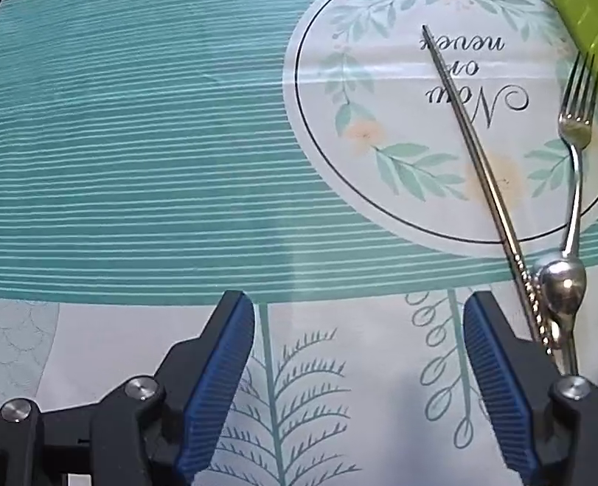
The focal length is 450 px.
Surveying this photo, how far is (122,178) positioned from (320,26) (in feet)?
0.456

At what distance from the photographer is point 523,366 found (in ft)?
0.279

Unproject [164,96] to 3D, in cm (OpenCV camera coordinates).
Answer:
(-7.5, -7.7, 23.0)

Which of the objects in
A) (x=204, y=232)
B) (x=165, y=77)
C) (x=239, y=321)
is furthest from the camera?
(x=165, y=77)

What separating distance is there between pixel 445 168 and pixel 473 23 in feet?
0.345

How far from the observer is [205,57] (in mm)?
237

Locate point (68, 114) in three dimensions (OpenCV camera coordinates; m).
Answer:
(-0.136, -0.068, 0.232)

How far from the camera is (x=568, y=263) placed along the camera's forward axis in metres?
0.181

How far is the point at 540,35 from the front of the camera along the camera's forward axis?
9.06 inches

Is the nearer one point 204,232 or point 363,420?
point 363,420

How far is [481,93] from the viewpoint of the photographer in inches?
8.61

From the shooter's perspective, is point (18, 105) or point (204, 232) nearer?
point (204, 232)

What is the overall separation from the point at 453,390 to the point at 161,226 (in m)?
0.149

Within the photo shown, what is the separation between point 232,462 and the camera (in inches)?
6.85

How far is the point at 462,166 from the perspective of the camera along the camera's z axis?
0.678 ft

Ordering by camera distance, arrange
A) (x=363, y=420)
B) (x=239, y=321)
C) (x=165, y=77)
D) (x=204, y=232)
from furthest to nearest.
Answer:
(x=165, y=77) → (x=204, y=232) → (x=363, y=420) → (x=239, y=321)

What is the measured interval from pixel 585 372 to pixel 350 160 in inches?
5.94

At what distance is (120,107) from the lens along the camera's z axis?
230 millimetres

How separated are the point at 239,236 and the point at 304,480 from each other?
11.0 cm

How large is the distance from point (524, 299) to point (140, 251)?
6.92 inches

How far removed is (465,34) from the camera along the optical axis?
23.2 cm

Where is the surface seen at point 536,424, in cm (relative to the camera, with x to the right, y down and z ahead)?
(4.2, 3.5, 7.1)
